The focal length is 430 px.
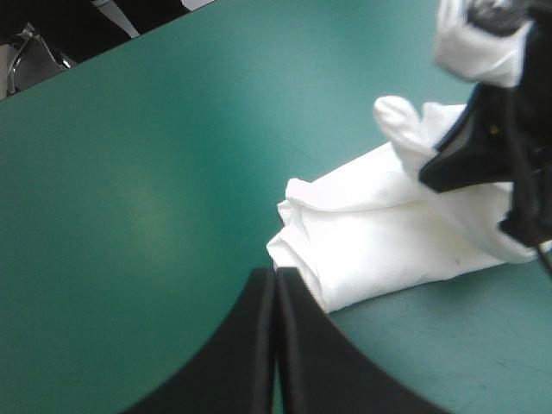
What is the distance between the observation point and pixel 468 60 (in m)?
0.237

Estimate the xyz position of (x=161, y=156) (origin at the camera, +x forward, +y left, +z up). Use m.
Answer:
(0.541, 0.140, 0.037)

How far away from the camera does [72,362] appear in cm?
46.8

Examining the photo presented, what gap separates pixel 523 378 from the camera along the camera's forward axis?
14.26 inches

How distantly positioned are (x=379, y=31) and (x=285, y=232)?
0.278m

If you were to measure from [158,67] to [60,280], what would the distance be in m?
0.306

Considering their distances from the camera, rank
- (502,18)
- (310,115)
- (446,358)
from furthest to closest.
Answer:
(310,115)
(446,358)
(502,18)

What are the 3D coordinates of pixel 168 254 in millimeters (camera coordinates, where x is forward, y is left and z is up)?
(488, 119, -78)

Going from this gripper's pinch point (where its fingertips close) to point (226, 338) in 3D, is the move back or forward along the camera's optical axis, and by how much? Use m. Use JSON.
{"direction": "back", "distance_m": 0.039}

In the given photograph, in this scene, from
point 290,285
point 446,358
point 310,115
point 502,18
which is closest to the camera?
point 290,285

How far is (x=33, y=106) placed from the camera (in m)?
0.631

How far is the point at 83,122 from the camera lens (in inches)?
23.43

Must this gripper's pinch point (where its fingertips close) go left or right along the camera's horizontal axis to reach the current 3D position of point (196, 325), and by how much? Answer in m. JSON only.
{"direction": "left", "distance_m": 0.081}

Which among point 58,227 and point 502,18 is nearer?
point 502,18

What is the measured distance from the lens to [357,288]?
1.381 ft

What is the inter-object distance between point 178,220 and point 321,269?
179 millimetres

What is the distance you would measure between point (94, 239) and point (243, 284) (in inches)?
7.89

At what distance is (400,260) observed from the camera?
1.382 ft

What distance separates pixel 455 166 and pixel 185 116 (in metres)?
0.363

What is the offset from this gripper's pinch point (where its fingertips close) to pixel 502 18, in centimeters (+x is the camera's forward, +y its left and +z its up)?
(10.3, -11.7, 11.8)

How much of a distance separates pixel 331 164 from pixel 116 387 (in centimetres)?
32.7

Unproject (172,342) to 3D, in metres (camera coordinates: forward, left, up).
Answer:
(0.448, 0.105, -0.164)

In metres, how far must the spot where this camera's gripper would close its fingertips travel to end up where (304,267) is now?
0.329

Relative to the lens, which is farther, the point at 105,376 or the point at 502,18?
the point at 105,376

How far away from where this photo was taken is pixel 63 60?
1796mm

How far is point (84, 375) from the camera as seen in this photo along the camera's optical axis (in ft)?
1.504
